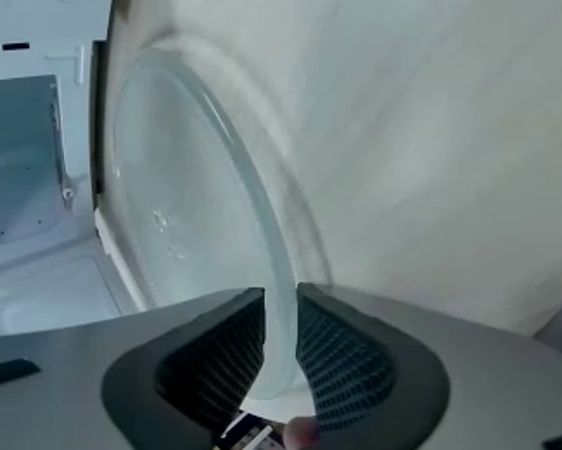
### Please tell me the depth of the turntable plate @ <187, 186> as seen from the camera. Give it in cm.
approx. 14.6 centimeters

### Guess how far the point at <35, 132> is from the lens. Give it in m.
approx. 0.366 meters

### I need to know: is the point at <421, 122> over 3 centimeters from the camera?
yes

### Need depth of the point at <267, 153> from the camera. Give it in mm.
approx. 111 millimeters

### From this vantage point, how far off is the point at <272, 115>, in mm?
approx. 99 millimeters

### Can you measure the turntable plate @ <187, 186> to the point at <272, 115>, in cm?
approx. 7.3 centimeters

